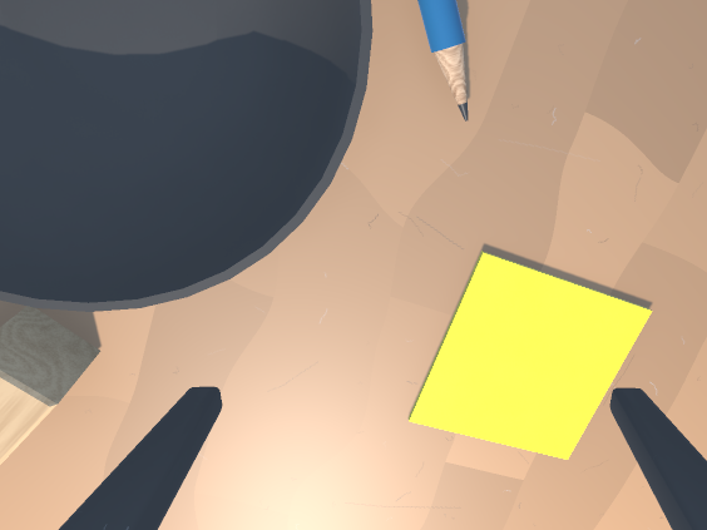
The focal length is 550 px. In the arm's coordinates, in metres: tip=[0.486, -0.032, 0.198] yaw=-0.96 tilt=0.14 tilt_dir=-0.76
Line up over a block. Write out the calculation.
Block: pixel (0, 392)
Where the gripper would land: (376, 233)
Offset right in the picture ≈ -0.132 m
Offset up in the picture ≈ -0.040 m
Picture right, in the arm's axes = (cos(yaw), sin(yaw)) = (cos(-0.96), sin(-0.96)) = (0.574, -0.819)
Picture up, in the arm's axes = (-sin(yaw), cos(yaw)) = (0.819, 0.574)
Move = offset right × picture right + offset up × picture up = -0.132 × (0.574, -0.819) + (-0.040) × (0.819, 0.574) = (-0.109, 0.085) m
New position = tip + move = (0.486, -0.032) + (-0.109, 0.085) = (0.377, 0.053) m
Length of the move = √((-0.109)² + 0.085²) = 0.138 m
Already lined up (within 0.02 m)? 0.138 ≥ 0.02, so no
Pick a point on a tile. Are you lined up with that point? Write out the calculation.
Tile: pixel (527, 358)
Where the gripper would land: (376, 233)
Offset right in the picture ≈ 0.070 m
Offset up in the picture ≈ -0.062 m
Picture right, in the arm's axes = (cos(yaw), sin(yaw)) = (cos(-0.96), sin(-0.96)) = (0.574, -0.819)
Picture up, in the arm's axes = (-sin(yaw), cos(yaw)) = (0.819, 0.574)
Move = offset right × picture right + offset up × picture up = 0.070 × (0.574, -0.819) + (-0.062) × (0.819, 0.574) = (-0.011, -0.093) m
New position = tip + move = (0.486, -0.032) + (-0.011, -0.093) = (0.475, -0.125) m
Length of the move = √((-0.011)² + (-0.093)²) = 0.094 m
Lined up (within 0.02 m)? 0.094 ≥ 0.02, so no
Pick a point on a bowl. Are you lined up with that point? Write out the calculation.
Bowl: pixel (115, 140)
Where the gripper would land: (376, 233)
Offset right in the picture ≈ -0.092 m
Offset up in the picture ≈ 0.039 m
Picture right, in the arm's axes = (cos(yaw), sin(yaw)) = (cos(-0.96), sin(-0.96)) = (0.574, -0.819)
Picture up, in the arm's axes = (-sin(yaw), cos(yaw)) = (0.819, 0.574)
Move = offset right × picture right + offset up × picture up = -0.092 × (0.574, -0.819) + 0.039 × (0.819, 0.574) = (-0.021, 0.098) m
New position = tip + move = (0.486, -0.032) + (-0.021, 0.098) = (0.465, 0.066) m
Length of the move = √((-0.021)² + 0.098²) = 0.100 m
Lined up (within 0.02 m)? 0.100 ≥ 0.02, so no
